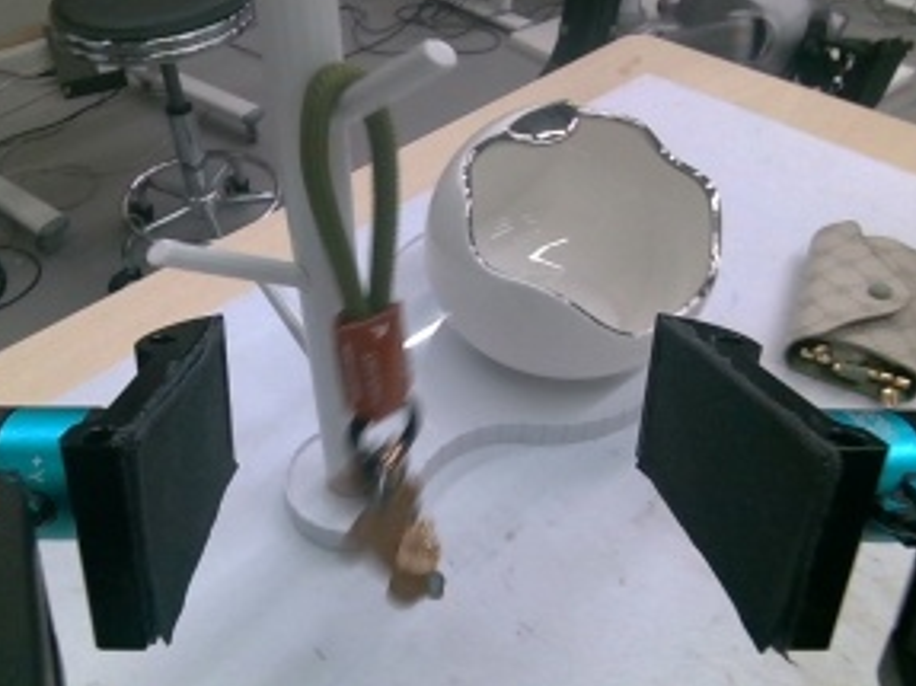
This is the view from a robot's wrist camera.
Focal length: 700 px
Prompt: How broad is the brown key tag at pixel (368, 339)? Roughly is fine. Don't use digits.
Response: Two centimetres

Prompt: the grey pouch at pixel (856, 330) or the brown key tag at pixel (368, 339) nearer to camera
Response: The brown key tag

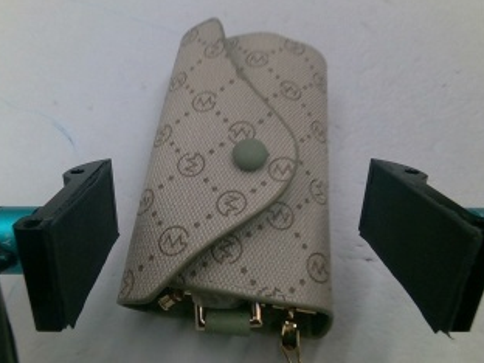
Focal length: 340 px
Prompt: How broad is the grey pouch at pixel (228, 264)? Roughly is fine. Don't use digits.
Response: Six centimetres

